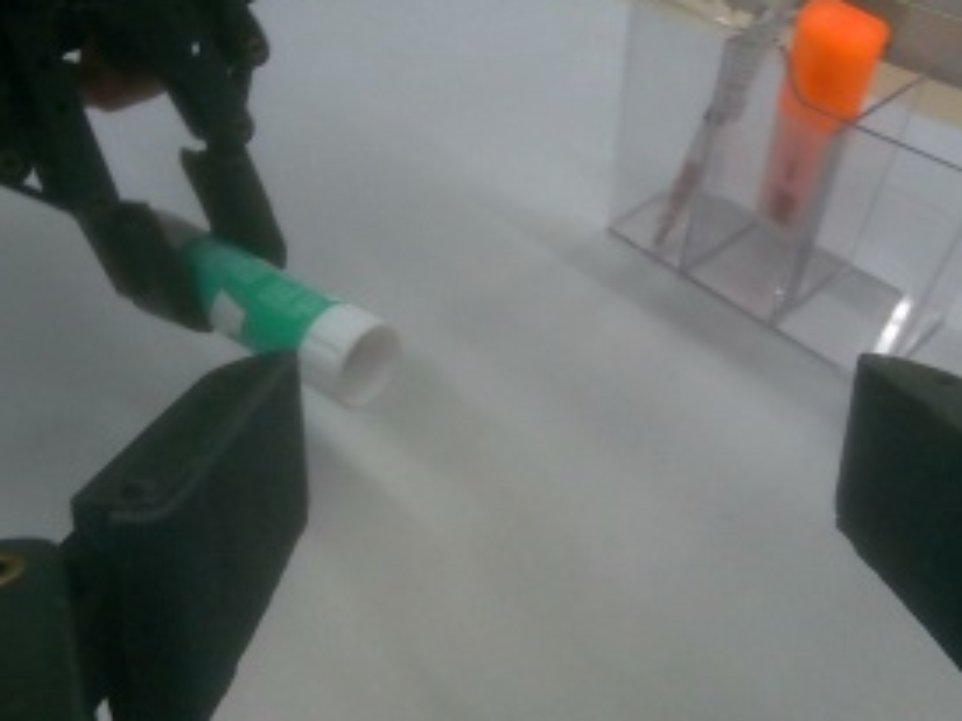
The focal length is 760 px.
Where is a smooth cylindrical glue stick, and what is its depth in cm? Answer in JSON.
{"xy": [271, 313], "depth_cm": 20.3}
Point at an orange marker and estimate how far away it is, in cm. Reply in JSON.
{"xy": [841, 36], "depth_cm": 21.0}
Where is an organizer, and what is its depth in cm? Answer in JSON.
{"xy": [844, 271], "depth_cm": 24.6}
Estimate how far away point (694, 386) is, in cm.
26.3
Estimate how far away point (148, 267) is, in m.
0.203
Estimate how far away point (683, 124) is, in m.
0.266
